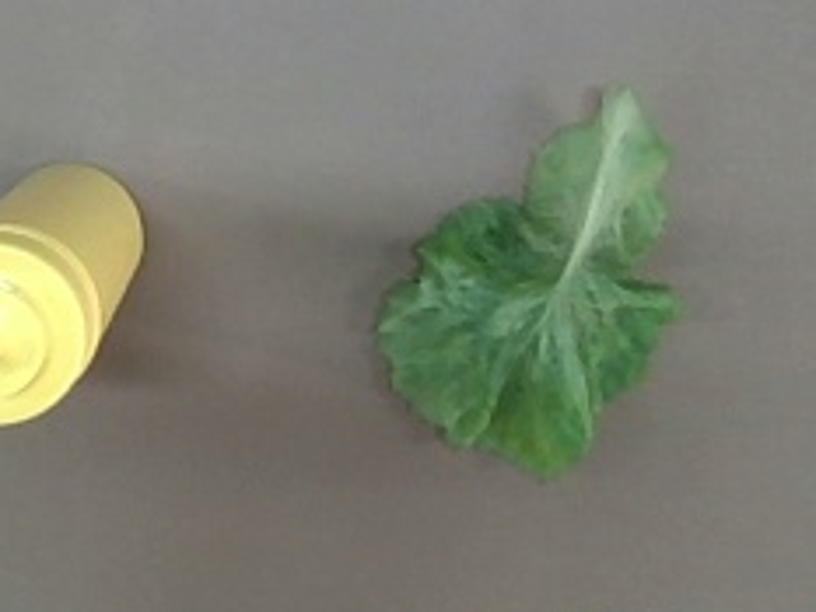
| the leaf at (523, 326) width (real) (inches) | 6 |
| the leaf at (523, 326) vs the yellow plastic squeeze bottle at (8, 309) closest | yellow plastic squeeze bottle |
